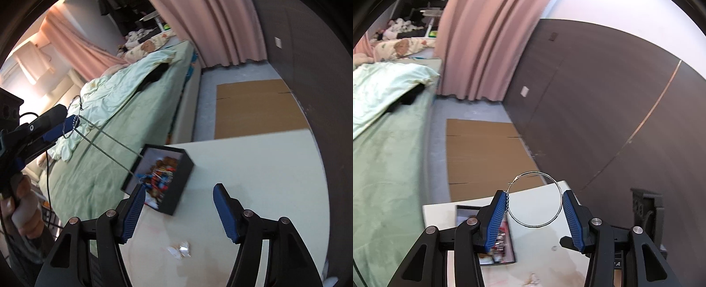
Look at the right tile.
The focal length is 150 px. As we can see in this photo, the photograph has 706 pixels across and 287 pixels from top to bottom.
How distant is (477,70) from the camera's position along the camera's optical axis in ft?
4.146

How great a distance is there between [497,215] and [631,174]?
2.339 feet

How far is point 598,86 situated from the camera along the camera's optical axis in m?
0.742

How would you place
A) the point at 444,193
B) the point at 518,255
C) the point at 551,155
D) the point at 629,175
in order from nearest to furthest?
the point at 518,255 → the point at 629,175 → the point at 444,193 → the point at 551,155

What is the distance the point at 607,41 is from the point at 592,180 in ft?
2.872

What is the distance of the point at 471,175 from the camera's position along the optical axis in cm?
86.2

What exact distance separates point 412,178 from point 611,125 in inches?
33.56

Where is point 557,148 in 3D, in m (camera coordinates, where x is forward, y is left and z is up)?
(0.999, -0.194, -0.035)

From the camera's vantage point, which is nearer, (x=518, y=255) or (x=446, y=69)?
(x=518, y=255)

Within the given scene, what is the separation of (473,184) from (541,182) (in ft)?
1.650

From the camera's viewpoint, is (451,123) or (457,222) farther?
(451,123)

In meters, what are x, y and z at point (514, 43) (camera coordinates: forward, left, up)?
(1.231, 0.155, 1.029)

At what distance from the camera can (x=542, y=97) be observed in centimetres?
114.3

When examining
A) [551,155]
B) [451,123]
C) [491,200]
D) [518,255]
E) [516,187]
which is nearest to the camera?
[518,255]

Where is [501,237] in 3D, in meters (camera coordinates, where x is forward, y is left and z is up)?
(0.240, 0.057, -0.183)

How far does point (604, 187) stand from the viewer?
0.688m

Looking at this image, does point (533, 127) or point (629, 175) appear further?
point (533, 127)

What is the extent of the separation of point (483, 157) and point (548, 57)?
983 millimetres

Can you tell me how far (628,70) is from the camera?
1.871ft

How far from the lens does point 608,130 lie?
695 millimetres

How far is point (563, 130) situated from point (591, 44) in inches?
25.35

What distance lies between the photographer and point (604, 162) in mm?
706

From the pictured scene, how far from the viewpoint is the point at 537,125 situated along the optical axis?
3.868ft
